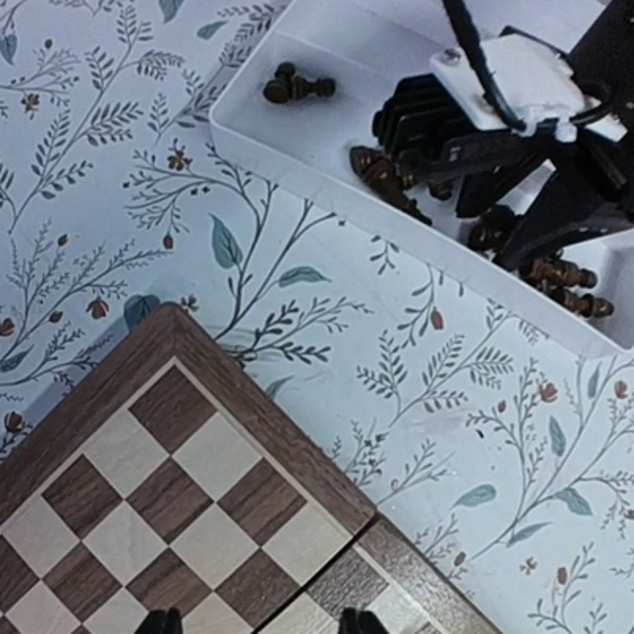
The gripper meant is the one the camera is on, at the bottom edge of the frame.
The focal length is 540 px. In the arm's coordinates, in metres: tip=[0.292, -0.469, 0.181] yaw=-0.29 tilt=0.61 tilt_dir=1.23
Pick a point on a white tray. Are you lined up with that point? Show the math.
White tray: pixel (368, 38)
Where the gripper would land, going straight down: (251, 526)
Gap right in the image ≈ 0.076 m
Gap up in the image ≈ 0.297 m
Image right, in the arm's axes = (cos(yaw), sin(yaw)) = (cos(-0.29), sin(-0.29)) = (0.958, -0.286)
Image up, in the arm's axes = (-sin(yaw), cos(yaw)) = (0.286, 0.958)
Move = gap right · image right + gap up · image up = 0.076 · (0.958, -0.286) + 0.297 · (0.286, 0.958) = (0.158, 0.263) m
Target = tip + move = (0.292, -0.469) + (0.158, 0.263) = (0.450, -0.206) m
Distance to move = √(0.158² + 0.263²) = 0.307 m
Lined up (within 0.02 m)? 0.307 ≥ 0.02, so no
